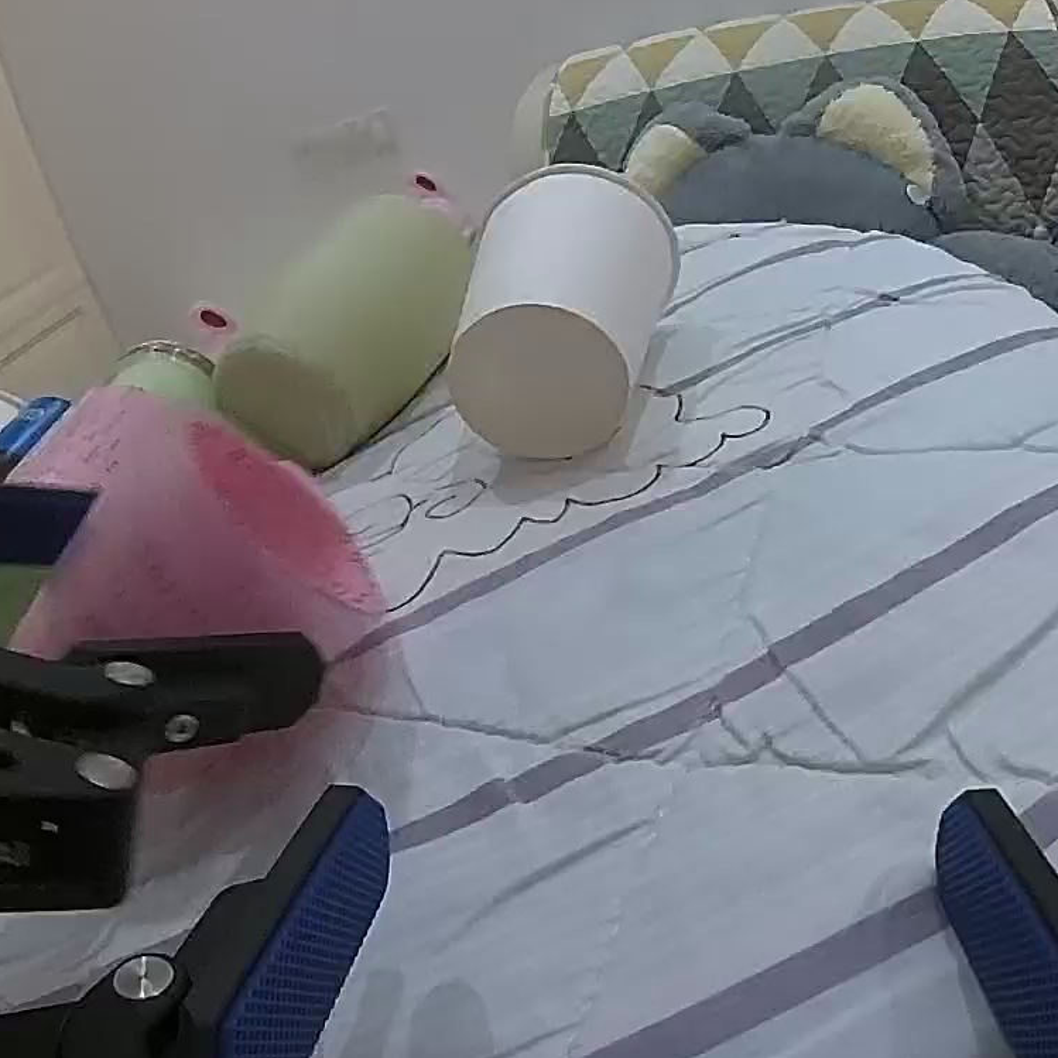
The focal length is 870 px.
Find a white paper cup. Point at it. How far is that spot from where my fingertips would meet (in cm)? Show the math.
Where the fingertips would meet: pixel (664, 816), depth ≈ 12.9 cm
White paper cup: pixel (575, 267), depth ≈ 23.3 cm
Ahead = object depth - fingertip depth = 23.3 - 12.9 = 10.4 cm
Right of the fingertips ≈ -2.4 cm
Down from the fingertips ≈ -12.3 cm
Straight-line distance = sqrt(ahead^2 + right^2 + down^2) = sqrt(10.4^2 + (-2.4)^2 + (-12.3)^2) = 16.3 cm
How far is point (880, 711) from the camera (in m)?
0.142
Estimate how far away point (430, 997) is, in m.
0.118
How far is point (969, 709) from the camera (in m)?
0.137
